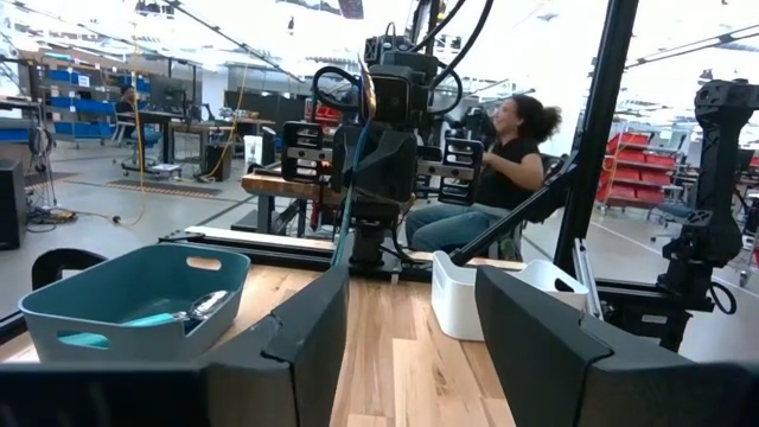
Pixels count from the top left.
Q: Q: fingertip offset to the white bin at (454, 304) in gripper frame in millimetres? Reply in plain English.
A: Should be 83 mm right, 220 mm down and 332 mm forward.
